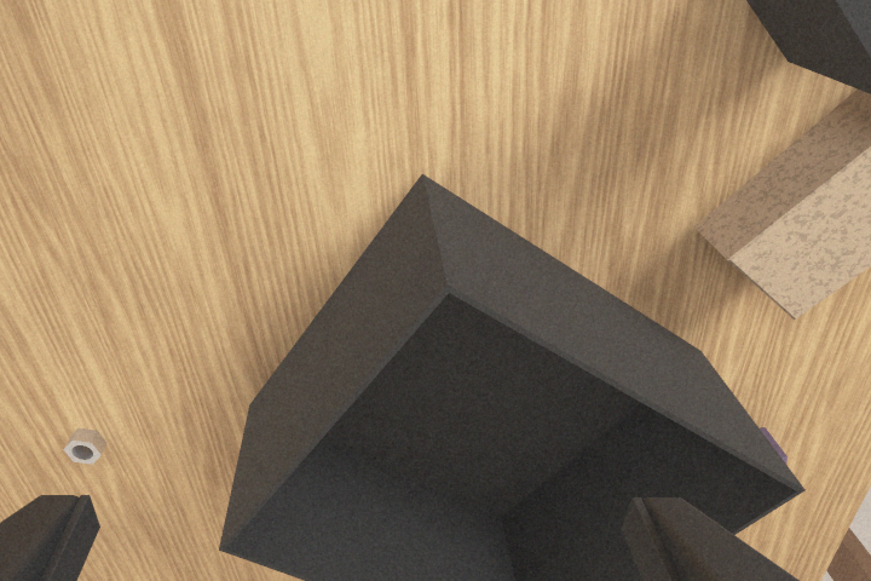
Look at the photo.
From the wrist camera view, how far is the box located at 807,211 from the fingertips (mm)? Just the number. 202
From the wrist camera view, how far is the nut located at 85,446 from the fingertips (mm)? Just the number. 247
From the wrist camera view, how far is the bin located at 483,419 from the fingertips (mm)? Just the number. 210
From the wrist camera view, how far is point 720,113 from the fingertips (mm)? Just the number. 205
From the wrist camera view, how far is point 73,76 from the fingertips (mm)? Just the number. 188
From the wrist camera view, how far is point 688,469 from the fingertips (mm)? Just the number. 212
